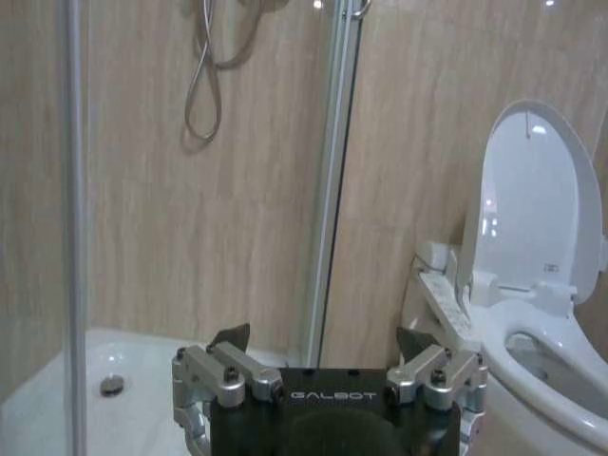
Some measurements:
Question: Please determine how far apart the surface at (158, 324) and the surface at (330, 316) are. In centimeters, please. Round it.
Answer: Somewhere around 64cm.

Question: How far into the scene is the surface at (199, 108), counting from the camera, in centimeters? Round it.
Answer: Looks like 108cm.

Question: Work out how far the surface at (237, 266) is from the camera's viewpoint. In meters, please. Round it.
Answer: About 1.15m.

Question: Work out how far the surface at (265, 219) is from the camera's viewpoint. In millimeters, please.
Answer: About 1138mm.

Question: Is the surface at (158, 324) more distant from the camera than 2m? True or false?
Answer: false

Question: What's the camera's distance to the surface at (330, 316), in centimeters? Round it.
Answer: I'd say 119cm.

